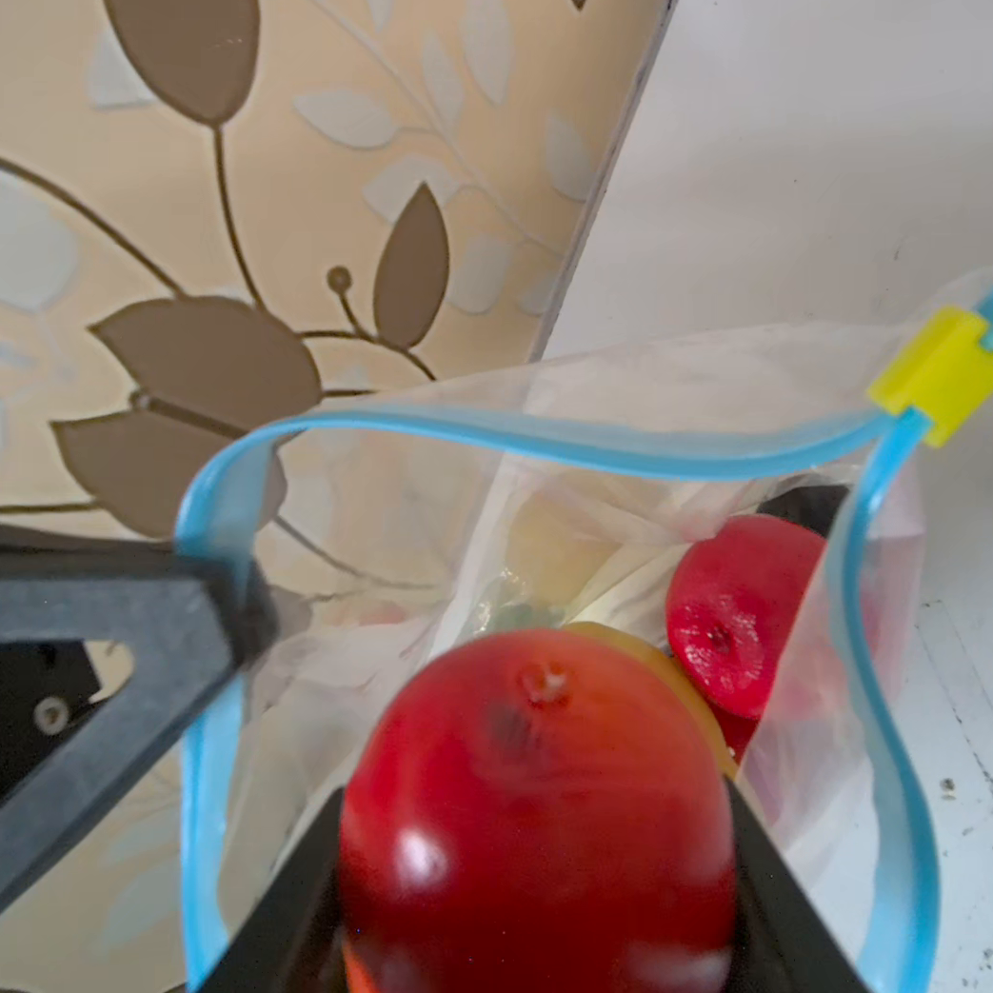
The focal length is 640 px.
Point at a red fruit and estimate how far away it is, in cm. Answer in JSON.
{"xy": [539, 820], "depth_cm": 6.5}
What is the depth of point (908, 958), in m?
0.105
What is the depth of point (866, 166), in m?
0.324
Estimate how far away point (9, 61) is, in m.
0.320
